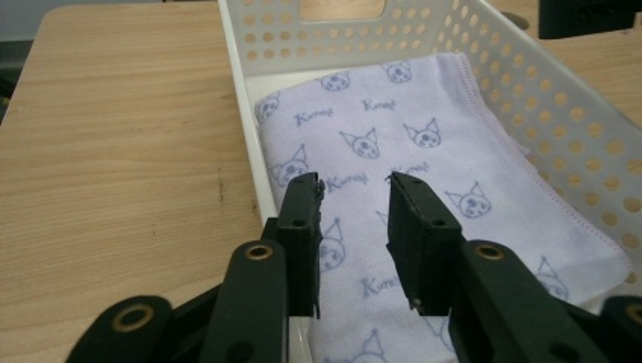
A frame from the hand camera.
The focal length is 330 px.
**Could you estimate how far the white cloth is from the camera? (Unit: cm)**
Estimated at 24.1 cm.

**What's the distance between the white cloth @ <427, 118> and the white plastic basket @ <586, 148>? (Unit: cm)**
About 9.8 cm.

